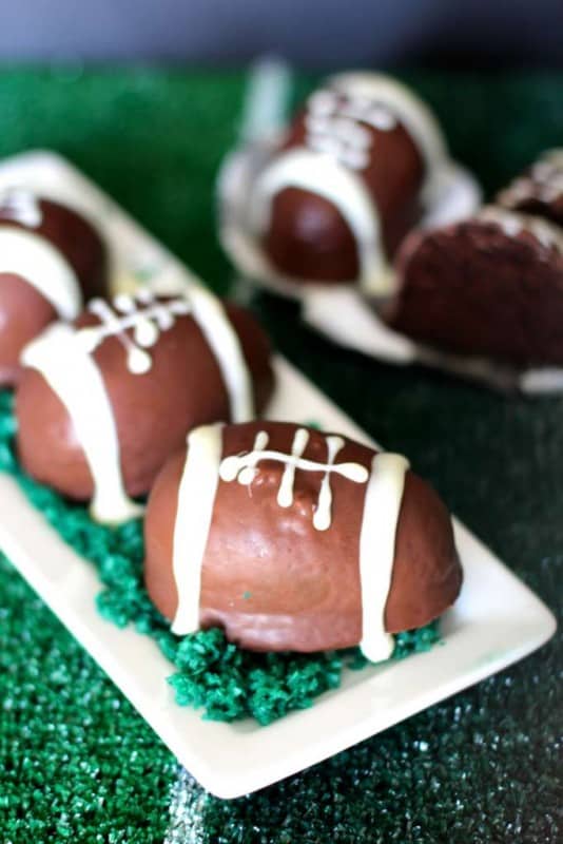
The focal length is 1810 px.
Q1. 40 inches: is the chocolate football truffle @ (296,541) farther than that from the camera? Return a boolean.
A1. False

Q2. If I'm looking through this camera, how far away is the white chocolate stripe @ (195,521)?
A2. About 15.9 inches

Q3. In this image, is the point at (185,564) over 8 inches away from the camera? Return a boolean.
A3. True

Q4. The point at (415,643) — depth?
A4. About 16.2 inches

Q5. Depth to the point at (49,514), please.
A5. About 17.6 inches

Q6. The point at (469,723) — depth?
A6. About 16.7 inches

